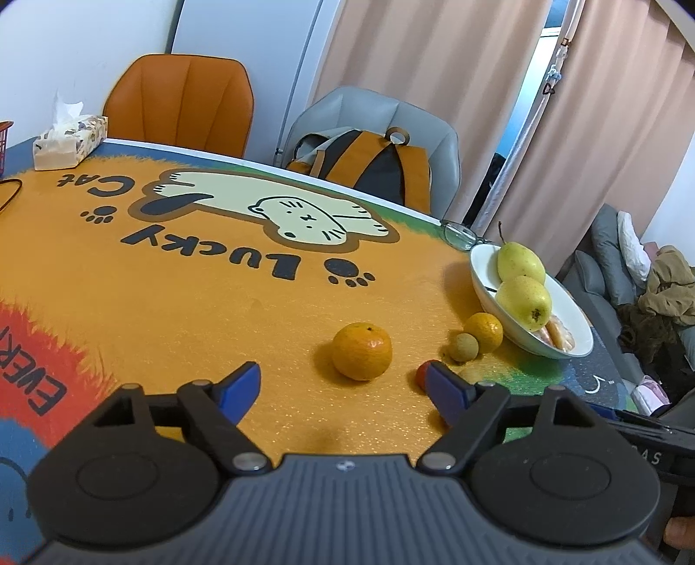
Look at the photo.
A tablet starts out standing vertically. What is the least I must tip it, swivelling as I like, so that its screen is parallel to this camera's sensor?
approximately 35°
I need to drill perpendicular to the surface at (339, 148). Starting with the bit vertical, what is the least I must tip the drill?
approximately 30°
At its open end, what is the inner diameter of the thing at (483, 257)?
approximately 0.196 m
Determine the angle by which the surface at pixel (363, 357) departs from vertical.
approximately 33°
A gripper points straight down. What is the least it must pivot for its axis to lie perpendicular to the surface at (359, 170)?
approximately 36°
